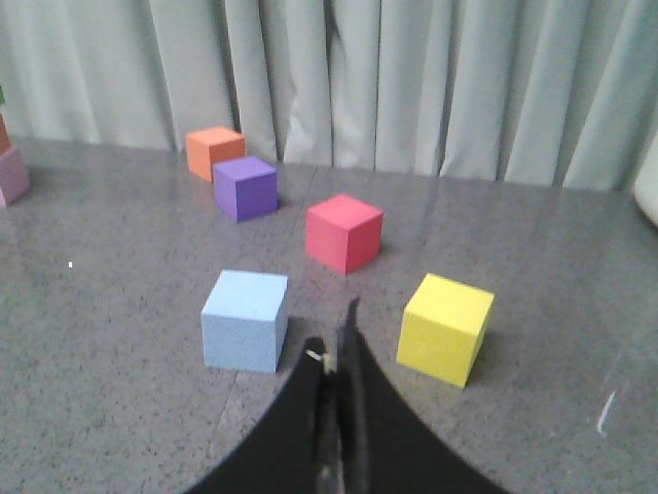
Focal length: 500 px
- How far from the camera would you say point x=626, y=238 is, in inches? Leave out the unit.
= 25.7
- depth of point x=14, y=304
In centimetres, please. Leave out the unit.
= 48.4
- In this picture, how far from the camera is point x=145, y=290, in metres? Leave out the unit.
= 0.511
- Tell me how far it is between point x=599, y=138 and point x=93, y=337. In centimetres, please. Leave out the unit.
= 70.5
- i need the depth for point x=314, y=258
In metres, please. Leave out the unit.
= 0.575
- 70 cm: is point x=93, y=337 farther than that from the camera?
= No.
